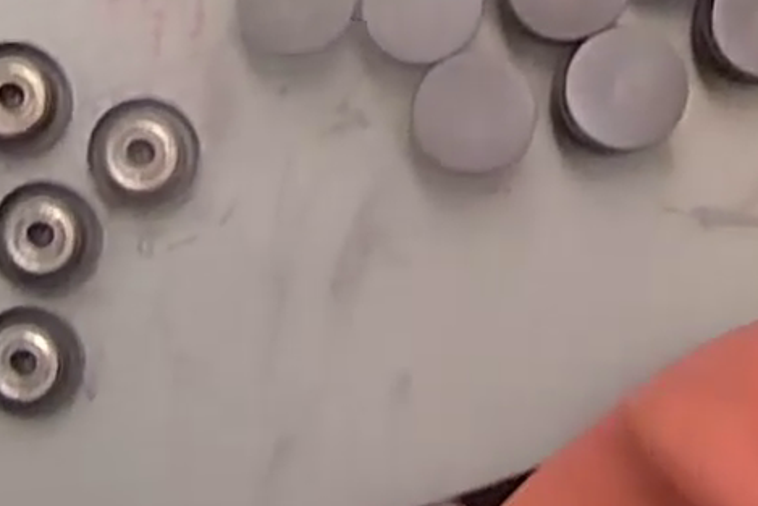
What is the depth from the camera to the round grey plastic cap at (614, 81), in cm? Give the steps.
Opposite edges: (555, 91), (689, 90)
Actual size parallel to the image plane ≈ 3.7 cm
Size in pixels = √((689 − 555)² + (91 − 90)²) = 134 px
Focal length ≈ 1090 px
Depth = focal length × actual size / size in pixels = 1090 × 3.7 / 134 = 30.1 cm
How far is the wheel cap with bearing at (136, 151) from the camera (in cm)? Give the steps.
Opposite edges: (88, 151), (198, 151)
Actual size parallel to the image plane ≈ 3.2 cm
Size in pixels = 198 − 88 = 110 px
Depth = focal length × actual size / size in pixels = 1090 × 3.2 / 110 = 31.7 cm
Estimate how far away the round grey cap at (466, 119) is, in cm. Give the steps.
Opposite edges: (411, 112), (535, 112)
Actual size parallel to the image plane ≈ 3.5 cm
Size in pixels = 535 − 411 = 124 px
Depth = focal length × actual size / size in pixels = 1090 × 3.5 / 124 = 30.8 cm
